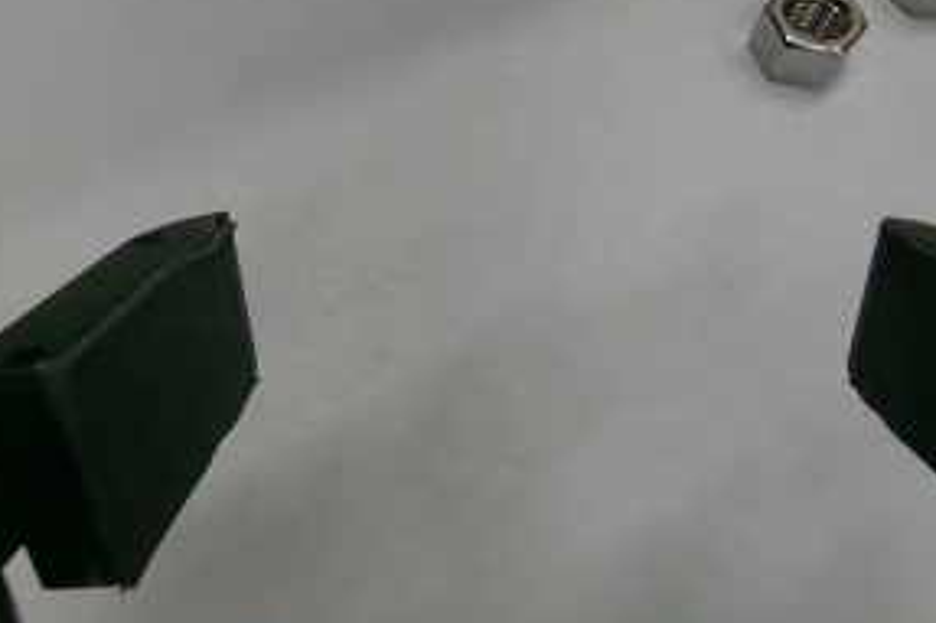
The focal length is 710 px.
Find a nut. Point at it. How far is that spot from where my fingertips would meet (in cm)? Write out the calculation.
Where the fingertips would meet: pixel (543, 286), depth ≈ 10.8 cm
Nut: pixel (813, 21), depth ≈ 16.3 cm
Ahead = object depth − fingertip depth = 16.3 − 10.8 = 5.5 cm
Right of the fingertips ≈ 6.5 cm
Down from the fingertips ≈ -6.4 cm
Total distance = √(ahead² + right² + down²) = √(5.5² + 6.5² + (-6.4)²) = 10.7 cm
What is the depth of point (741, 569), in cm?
12.6
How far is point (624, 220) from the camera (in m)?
0.151
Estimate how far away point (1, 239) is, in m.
0.146
